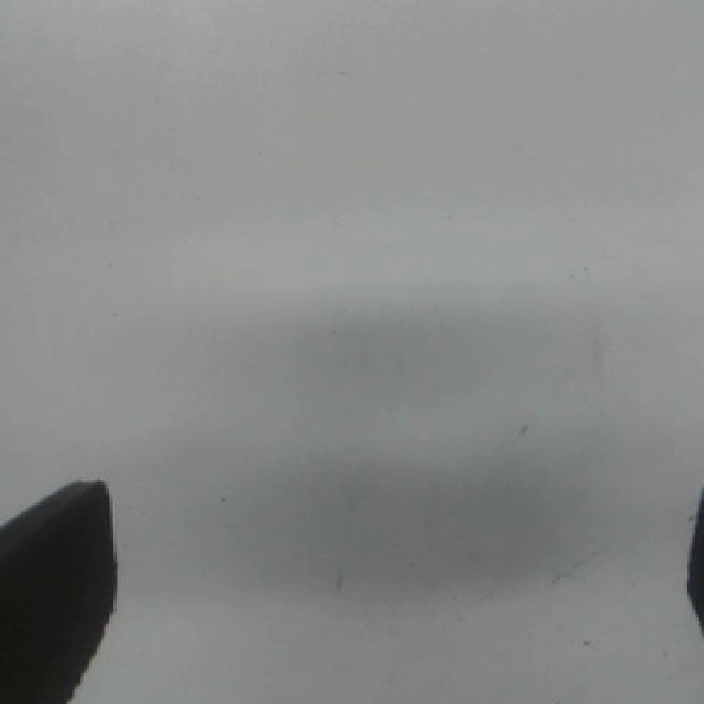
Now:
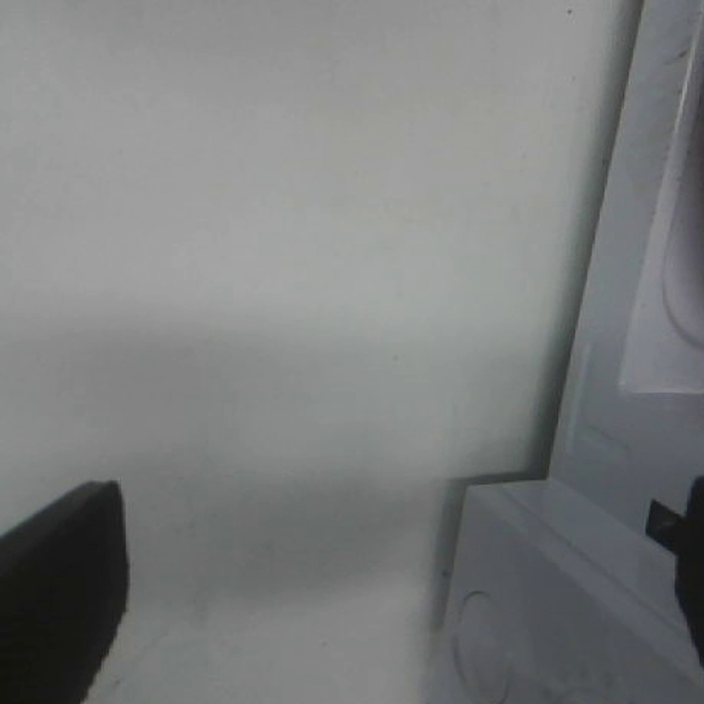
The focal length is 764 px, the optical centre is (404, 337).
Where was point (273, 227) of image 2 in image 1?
out of view
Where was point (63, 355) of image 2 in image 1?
[461, 71]
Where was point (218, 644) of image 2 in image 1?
[619, 385]
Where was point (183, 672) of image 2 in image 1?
[587, 412]
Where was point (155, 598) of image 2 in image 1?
[557, 333]
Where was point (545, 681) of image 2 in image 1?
out of view
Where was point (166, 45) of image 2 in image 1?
out of view
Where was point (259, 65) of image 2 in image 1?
out of view
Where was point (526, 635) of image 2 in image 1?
out of view
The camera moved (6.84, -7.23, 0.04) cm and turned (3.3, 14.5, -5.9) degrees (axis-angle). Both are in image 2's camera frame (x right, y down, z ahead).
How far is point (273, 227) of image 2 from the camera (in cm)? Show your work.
Same point in image 1: out of view, so can't triangulate
Depth: about 24.8 cm
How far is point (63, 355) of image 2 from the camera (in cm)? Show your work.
Same point in image 1: (461, 71)
Lens distortion: small
With the camera's turn undone = (461, 71) rotated by (-3.3, -14.5, 5.9) degrees = (292, 115)
Disparity in y = 115 - 355 = -240 px
Pixels from centre = 115 - 337 = -222 px
Depth = (focal length * move down - pixels from centre * move ahead) / disparity = (764 * (-7.23) - (-222) * 0.04) / (-240) = (-5523.72 - (-8.88)) / (-240) = -5514.84 / (-240) = 23.0 cm
